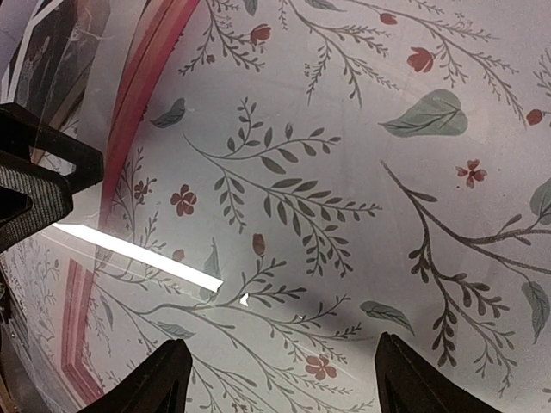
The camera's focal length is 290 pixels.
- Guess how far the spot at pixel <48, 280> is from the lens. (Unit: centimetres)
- about 22.7 cm
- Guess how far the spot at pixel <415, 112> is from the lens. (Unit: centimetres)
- about 10.1 cm
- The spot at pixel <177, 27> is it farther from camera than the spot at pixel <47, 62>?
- no
